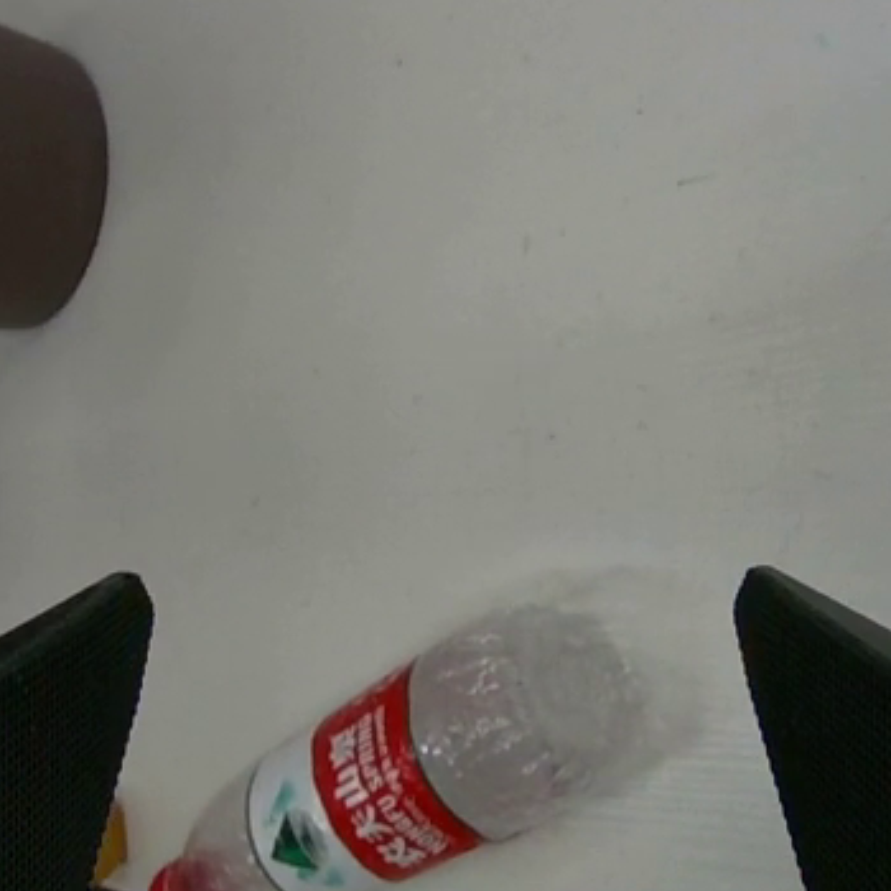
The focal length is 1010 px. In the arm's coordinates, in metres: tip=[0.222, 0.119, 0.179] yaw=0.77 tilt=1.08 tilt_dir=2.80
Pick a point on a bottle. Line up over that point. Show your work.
Bottle: at (515, 721)
Going straight down, the gripper lands at: (836, 527)
Gap right in the picture ≈ -0.073 m
Gap up in the picture ≈ -0.055 m
Picture right, in the arm's axes = (cos(yaw), sin(yaw)) = (cos(0.77), sin(0.77)) = (0.718, 0.696)
Picture up, in the arm's axes = (-sin(yaw), cos(yaw)) = (-0.696, 0.718)
Move = gap right * picture right + gap up * picture up = -0.073 * (0.718, 0.696) + (-0.055) * (-0.696, 0.718) = (-0.014, -0.090) m
Target = tip + move = (0.222, 0.119) + (-0.014, -0.090) = (0.208, 0.029) m
Distance to move = sqrt((-0.014)^2 + (-0.090)^2) = 0.091 m
Already lined up (within 0.02 m)? 0.091 >= 0.02, so no
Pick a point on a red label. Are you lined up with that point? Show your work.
Red label: at (385, 810)
Going straight down, the gripper lands at: (836, 527)
Gap right in the picture ≈ -0.115 m
Gap up in the picture ≈ -0.087 m
Picture right, in the arm's axes = (cos(yaw), sin(yaw)) = (cos(0.77), sin(0.77)) = (0.718, 0.696)
Picture up, in the arm's axes = (-sin(yaw), cos(yaw)) = (-0.696, 0.718)
Move = gap right * picture right + gap up * picture up = -0.115 * (0.718, 0.696) + (-0.087) * (-0.696, 0.718) = (-0.022, -0.143) m
Target = tip + move = (0.222, 0.119) + (-0.022, -0.143) = (0.200, -0.024) m
Distance to move = sqrt((-0.022)^2 + (-0.143)^2) = 0.145 m
Lined up (within 0.02 m)? 0.145 >= 0.02, so no
